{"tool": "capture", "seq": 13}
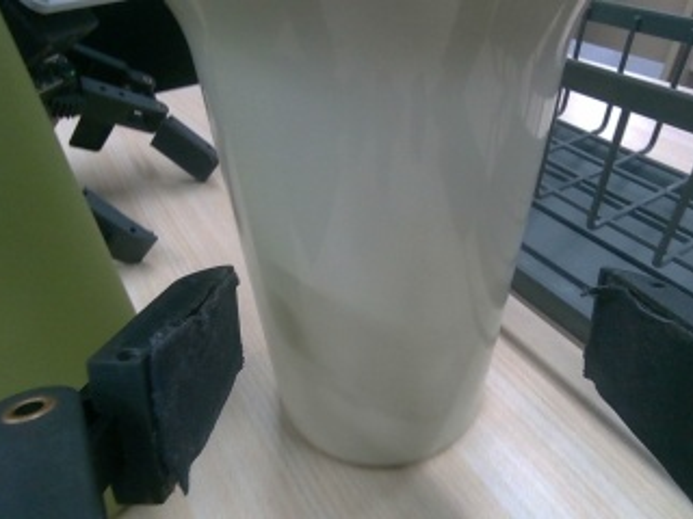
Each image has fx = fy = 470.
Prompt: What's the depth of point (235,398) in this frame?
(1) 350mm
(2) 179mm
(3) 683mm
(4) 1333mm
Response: 2

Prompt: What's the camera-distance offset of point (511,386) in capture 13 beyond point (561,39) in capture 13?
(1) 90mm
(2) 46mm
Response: 1

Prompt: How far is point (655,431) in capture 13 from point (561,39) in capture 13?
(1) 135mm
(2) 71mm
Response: 2

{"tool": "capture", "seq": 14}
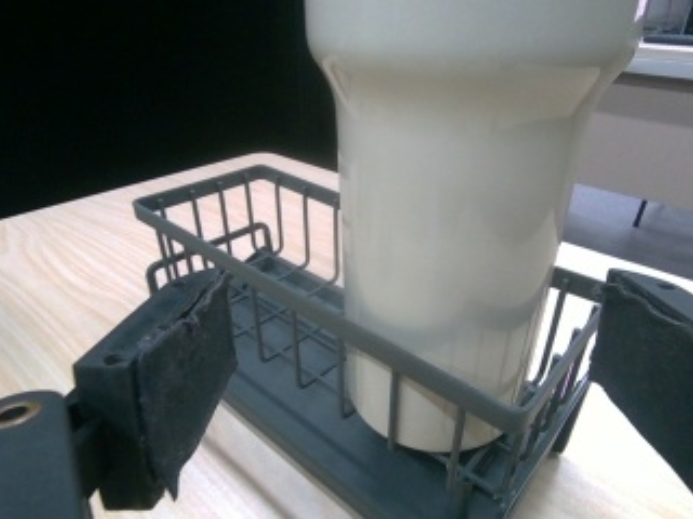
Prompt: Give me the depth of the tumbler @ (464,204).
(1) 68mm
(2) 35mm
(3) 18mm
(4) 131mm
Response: 4

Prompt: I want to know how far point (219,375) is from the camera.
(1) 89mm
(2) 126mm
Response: 1

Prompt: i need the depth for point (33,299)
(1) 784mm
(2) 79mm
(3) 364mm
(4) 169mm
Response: 3

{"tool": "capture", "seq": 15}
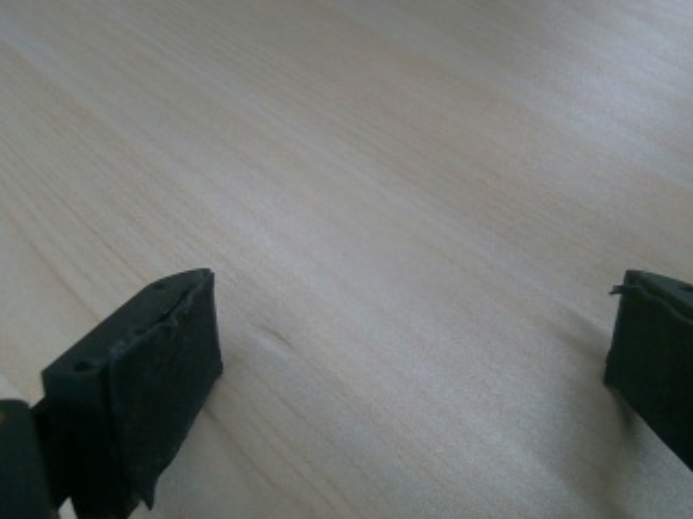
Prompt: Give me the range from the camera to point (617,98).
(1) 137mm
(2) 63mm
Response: 1

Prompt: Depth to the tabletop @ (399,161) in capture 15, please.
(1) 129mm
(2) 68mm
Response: 1

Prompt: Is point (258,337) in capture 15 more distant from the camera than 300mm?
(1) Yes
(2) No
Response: 2

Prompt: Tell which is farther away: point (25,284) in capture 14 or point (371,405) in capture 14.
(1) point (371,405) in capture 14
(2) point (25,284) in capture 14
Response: 2

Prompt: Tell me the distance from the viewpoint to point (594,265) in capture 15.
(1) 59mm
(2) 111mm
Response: 2

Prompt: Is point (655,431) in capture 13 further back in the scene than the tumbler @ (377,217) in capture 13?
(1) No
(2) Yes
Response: 1

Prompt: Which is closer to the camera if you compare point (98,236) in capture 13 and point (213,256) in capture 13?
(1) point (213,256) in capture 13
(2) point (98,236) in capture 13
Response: 2

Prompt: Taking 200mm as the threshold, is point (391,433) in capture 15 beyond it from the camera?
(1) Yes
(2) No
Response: 2

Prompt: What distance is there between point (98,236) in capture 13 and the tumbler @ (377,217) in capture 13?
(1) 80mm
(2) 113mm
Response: 1

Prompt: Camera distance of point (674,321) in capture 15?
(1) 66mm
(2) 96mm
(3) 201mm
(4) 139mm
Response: 1

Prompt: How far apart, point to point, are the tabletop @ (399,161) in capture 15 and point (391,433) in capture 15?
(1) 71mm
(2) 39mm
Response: 1

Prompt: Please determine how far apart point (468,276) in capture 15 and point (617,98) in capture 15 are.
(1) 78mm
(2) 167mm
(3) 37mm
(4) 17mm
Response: 1

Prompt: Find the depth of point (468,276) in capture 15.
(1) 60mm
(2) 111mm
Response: 2

